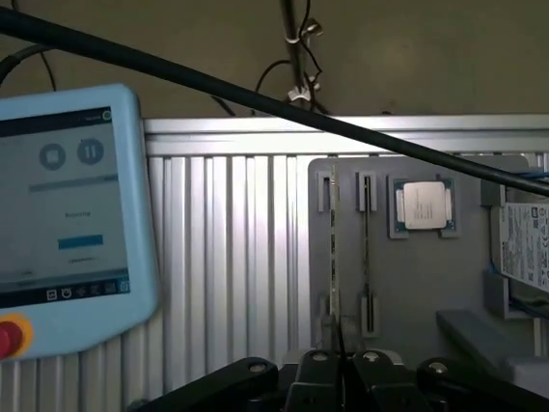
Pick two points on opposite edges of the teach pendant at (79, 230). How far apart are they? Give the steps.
Real size ≈ 22.4 cm
Endpoints: (79, 90), (79, 350)
Apparent size = 350 - 90 = 260 px
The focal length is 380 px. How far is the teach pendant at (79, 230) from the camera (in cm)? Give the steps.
Distance from the camera = focal length · real size / apparent size = 380 · 22.4 / 260 = 32.7 cm
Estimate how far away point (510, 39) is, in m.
1.225
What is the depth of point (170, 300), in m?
0.360
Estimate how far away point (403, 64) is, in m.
1.221
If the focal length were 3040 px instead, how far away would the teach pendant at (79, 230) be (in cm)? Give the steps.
Distance from the camera = focal length · real size / apparent size = 3040 · 22.4 / 260 = 261.9 cm
